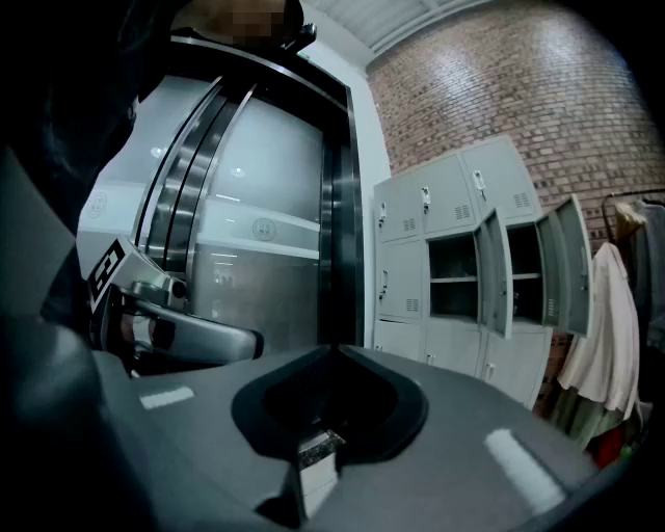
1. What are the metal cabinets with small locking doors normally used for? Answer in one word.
Storage
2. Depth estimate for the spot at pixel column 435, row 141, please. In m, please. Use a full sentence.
In camera coordinates, the spot at pixel column 435, row 141 has a depth of 1.057 m.
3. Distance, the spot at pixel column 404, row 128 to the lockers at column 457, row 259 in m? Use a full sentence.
The direct distance between the spot at pixel column 404, row 128 and the lockers at column 457, row 259 works out to 1.569 m.
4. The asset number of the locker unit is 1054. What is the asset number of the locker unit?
The locker unit's asset number is 1054.
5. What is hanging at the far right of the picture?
Clothes on a rack
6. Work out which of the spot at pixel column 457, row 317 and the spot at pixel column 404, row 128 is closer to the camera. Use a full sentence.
Of the two, the spot at pixel column 457, row 317 and the spot at pixel column 404, row 128, the one nearest the camera is the spot at pixel column 457, row 317.
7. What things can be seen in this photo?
Lockers, glass doors, brick wall, hanging clothes, gripper, part of a person
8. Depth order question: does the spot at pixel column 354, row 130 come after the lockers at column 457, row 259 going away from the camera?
Yes
